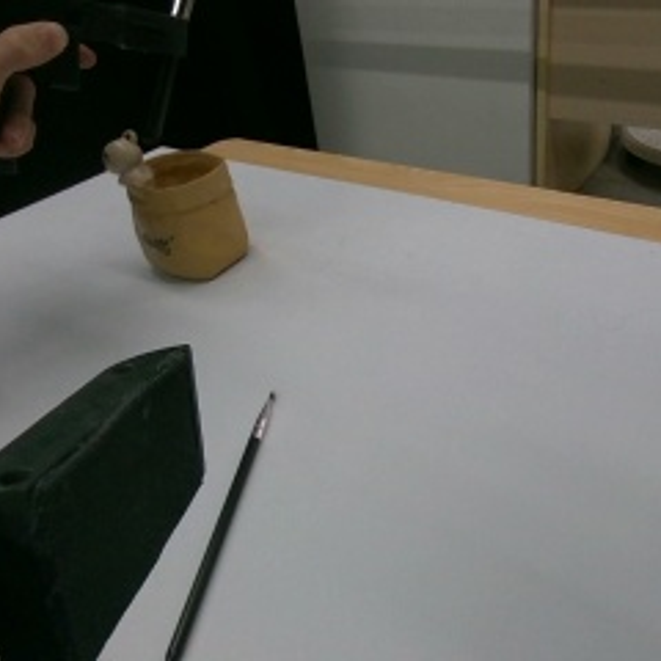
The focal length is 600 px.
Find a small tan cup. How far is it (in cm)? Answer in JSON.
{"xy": [185, 210], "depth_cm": 42.0}
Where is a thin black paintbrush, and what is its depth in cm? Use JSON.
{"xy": [180, 634], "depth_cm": 23.0}
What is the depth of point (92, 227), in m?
0.552
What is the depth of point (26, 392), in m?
0.363
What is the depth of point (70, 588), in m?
0.062
